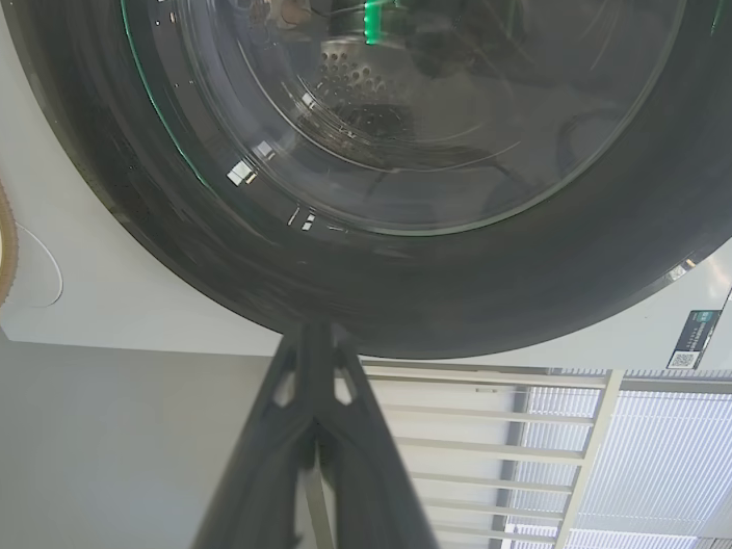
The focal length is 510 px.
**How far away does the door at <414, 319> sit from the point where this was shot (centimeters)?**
I'd estimate 37.5 cm.

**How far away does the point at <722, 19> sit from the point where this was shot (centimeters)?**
I'd estimate 25.7 cm.

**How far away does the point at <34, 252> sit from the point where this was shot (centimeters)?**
I'd estimate 42.2 cm.

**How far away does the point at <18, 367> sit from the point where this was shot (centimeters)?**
I'd estimate 54.4 cm.

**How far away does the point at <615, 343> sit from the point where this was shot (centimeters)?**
I'd estimate 43.2 cm.

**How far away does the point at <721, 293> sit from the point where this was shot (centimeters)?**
I'd estimate 39.9 cm.

